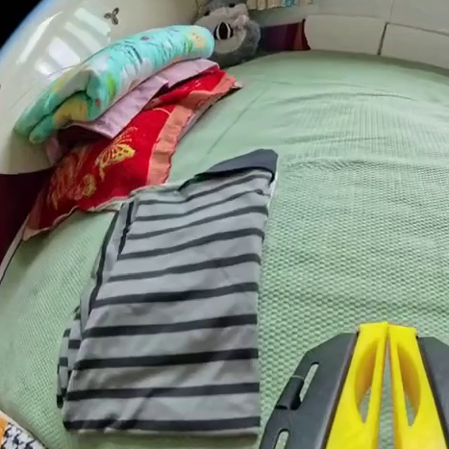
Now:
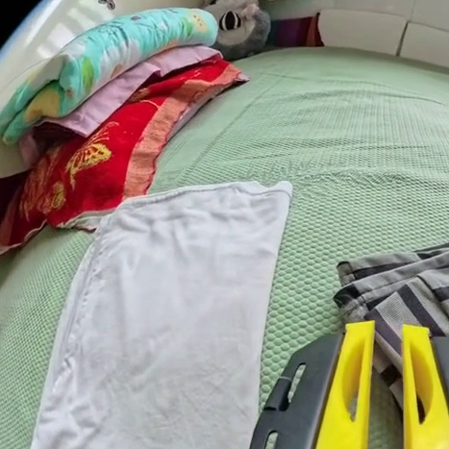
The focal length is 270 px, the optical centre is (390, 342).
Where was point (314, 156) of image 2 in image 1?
[295, 150]
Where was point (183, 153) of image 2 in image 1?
[192, 151]
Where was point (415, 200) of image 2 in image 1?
[370, 178]
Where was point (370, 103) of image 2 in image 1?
[345, 103]
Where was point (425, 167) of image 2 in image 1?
[382, 153]
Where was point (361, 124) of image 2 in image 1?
[334, 122]
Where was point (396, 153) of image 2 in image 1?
[360, 144]
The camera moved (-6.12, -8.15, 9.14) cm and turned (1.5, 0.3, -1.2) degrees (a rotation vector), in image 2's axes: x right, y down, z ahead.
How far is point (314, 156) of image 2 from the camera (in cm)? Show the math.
Same point in image 1: (295, 150)
Lens distortion: too large to triangulate
Depth ≈ 32.1 cm
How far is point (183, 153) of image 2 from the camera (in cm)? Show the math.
Same point in image 1: (192, 151)
Lens distortion: too large to triangulate
Depth ≈ 30.3 cm
